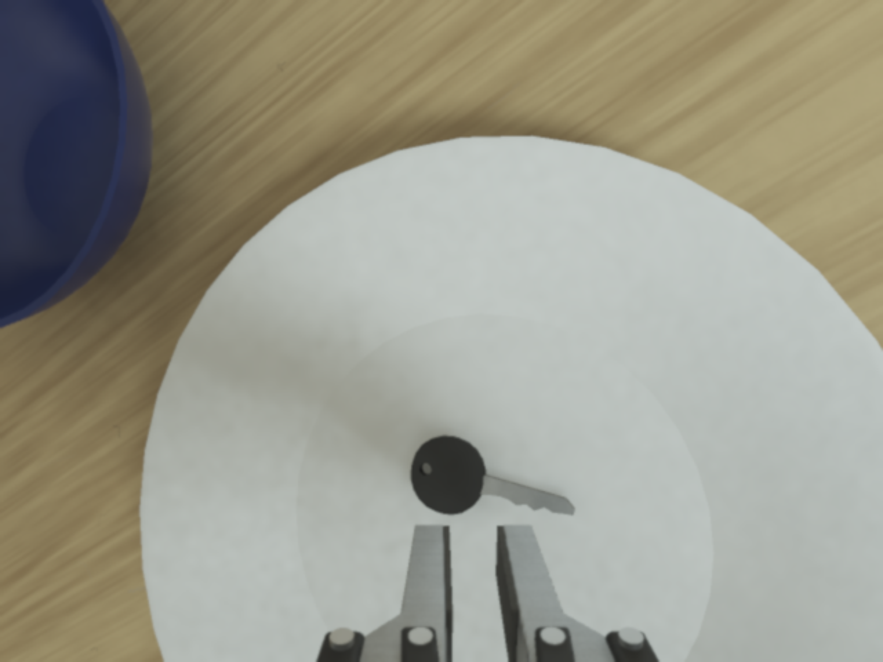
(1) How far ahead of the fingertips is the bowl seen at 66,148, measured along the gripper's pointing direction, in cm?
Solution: approximately 12.8 centimeters
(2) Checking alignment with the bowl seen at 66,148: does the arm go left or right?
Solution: left
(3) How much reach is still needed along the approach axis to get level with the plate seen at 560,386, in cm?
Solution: approximately 3.3 centimeters
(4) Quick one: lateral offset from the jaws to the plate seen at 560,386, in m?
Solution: 0.028 meters to the right
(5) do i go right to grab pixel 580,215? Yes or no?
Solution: yes
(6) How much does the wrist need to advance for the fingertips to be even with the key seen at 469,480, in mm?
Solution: approximately 32 millimeters
